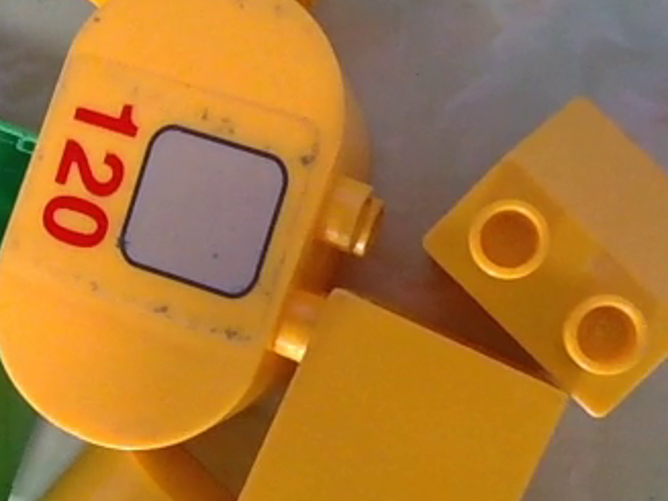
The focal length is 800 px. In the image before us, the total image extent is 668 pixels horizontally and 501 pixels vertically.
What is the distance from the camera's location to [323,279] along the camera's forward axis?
0.367 ft

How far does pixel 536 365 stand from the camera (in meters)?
0.10

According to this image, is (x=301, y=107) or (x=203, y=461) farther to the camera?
(x=203, y=461)

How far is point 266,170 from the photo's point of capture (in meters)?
0.10

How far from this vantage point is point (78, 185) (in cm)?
10.5

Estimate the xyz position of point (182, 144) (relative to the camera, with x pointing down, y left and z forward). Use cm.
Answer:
(-1.3, 1.9, 10.3)

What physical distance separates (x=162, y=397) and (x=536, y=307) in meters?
0.05

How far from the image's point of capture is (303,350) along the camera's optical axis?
10.2 cm

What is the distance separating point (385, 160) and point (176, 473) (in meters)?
0.06

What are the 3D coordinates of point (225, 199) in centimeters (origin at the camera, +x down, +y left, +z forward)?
(-0.6, 1.4, 10.2)

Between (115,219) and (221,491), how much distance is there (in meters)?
0.05

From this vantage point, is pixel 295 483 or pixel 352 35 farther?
pixel 352 35

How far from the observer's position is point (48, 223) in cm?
10.5

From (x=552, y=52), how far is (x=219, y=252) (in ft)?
0.21

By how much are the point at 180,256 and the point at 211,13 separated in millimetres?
31

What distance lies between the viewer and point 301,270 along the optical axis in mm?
102

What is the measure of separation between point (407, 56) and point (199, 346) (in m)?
0.06

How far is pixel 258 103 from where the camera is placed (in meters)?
0.10

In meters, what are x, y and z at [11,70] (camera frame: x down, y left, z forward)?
(-0.031, 0.056, 0.143)

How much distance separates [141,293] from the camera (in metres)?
0.10
